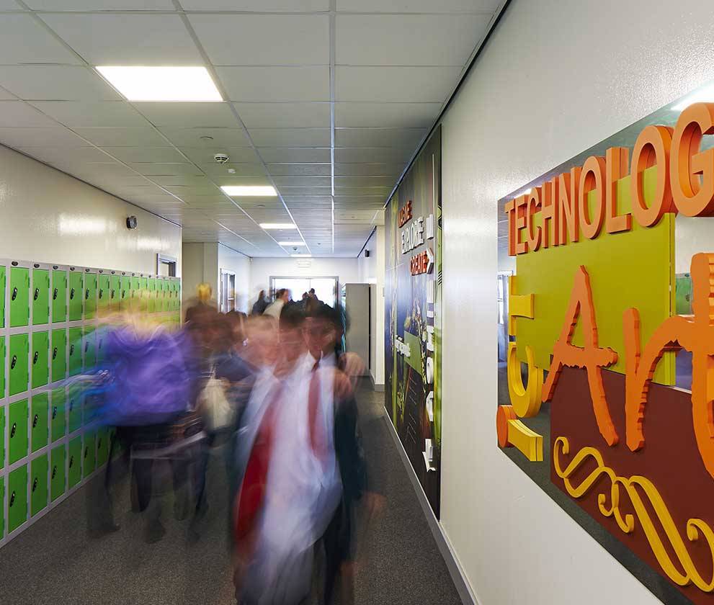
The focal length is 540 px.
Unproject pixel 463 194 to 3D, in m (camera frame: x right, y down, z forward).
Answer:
(0.61, -0.62, 3.12)

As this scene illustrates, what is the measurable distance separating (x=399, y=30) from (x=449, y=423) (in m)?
2.28

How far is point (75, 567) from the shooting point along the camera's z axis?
3.33m

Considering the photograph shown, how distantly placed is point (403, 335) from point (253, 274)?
12716mm

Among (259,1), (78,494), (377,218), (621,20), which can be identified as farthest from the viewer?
(377,218)

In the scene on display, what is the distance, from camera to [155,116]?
3.63 metres

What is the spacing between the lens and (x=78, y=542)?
145 inches

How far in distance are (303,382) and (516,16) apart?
5.62 ft

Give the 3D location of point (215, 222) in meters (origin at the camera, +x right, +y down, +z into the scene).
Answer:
(-2.31, -1.31, 8.84)

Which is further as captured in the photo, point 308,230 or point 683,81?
point 308,230

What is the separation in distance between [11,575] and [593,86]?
12.8ft

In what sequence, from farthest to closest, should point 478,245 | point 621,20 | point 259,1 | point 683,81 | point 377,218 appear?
point 377,218, point 478,245, point 259,1, point 621,20, point 683,81

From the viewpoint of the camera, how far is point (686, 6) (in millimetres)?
1134

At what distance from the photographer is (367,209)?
25.4 ft

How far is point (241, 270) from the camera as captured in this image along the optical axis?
53.5 ft

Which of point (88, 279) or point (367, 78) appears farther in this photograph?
point (88, 279)

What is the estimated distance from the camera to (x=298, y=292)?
61.8 ft

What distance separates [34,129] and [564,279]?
12.5ft

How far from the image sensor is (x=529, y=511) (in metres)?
2.04

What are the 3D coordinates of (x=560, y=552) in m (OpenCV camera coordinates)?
(0.66, 0.81, 1.77)

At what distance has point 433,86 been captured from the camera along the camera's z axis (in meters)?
3.18

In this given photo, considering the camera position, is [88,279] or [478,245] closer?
[478,245]

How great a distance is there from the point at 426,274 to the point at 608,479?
2.91m
